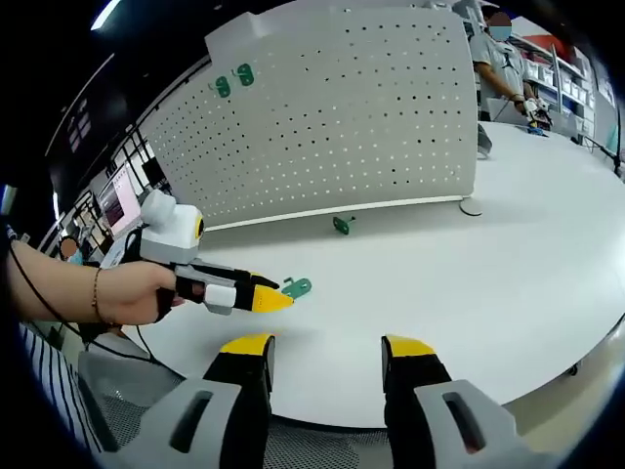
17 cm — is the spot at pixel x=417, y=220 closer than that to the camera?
no
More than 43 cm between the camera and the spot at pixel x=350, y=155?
no
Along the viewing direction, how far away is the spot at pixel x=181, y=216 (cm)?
17.5 cm
